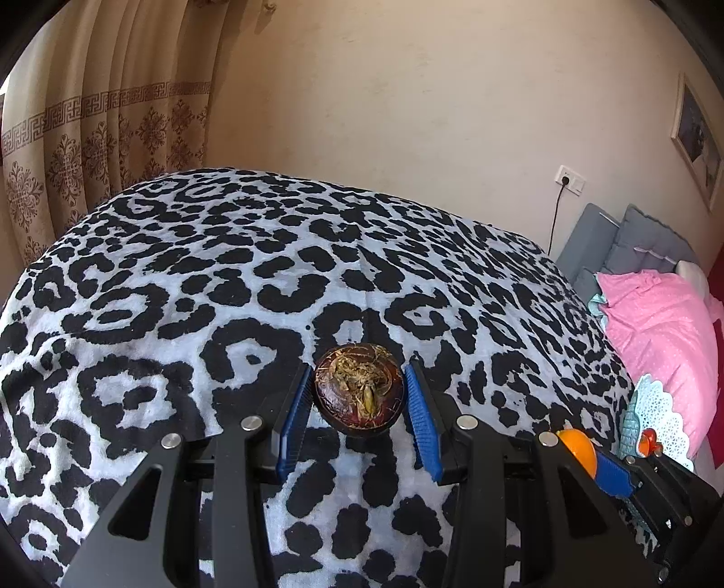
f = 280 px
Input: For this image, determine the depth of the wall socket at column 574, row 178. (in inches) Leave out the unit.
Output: 35.0
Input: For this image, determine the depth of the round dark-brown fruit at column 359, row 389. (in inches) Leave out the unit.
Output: 4.1
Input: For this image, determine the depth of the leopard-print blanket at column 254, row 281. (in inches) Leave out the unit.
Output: 8.4
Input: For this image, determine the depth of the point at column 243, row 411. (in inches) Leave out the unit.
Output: 5.6
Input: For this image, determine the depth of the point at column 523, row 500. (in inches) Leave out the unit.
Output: 2.2
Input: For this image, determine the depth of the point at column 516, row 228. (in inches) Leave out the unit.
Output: 41.9
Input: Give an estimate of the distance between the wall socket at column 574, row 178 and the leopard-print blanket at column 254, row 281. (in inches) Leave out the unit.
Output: 53.7
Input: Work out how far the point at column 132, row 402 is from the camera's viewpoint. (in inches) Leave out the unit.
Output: 4.7
